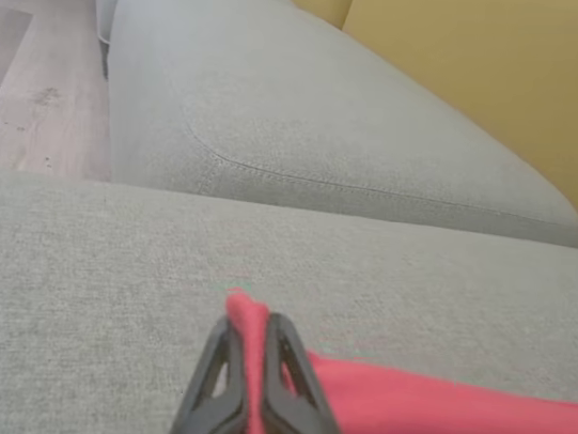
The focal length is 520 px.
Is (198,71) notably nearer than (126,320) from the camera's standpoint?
No

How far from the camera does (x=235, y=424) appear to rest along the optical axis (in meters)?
0.073

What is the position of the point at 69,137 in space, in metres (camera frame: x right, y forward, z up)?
(-0.496, 1.183, 0.180)

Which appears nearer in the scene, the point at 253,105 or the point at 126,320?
the point at 126,320

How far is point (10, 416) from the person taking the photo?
140 millimetres

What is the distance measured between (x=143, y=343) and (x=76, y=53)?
5.803ft

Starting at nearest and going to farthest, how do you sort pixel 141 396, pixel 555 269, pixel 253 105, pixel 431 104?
pixel 141 396 → pixel 555 269 → pixel 253 105 → pixel 431 104

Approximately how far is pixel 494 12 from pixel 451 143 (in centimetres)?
47.0

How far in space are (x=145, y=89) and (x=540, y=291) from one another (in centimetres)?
55.8

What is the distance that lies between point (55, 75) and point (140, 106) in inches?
38.24

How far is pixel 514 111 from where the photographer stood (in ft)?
3.035

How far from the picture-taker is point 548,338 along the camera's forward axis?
28.0cm

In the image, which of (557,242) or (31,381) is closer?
(31,381)

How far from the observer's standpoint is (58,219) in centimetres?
24.8

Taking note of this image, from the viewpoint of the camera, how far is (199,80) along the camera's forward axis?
636 mm

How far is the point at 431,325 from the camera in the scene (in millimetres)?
253

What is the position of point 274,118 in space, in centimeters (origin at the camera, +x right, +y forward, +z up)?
(-1.7, 57.0, 10.2)

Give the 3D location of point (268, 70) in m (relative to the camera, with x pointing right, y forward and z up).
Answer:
(-0.027, 0.705, 0.187)

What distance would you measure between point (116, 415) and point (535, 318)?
0.788ft

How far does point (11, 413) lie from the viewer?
141 mm

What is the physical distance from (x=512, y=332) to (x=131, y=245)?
19.7cm

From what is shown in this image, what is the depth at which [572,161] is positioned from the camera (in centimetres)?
80.0

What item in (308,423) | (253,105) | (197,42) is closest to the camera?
(308,423)
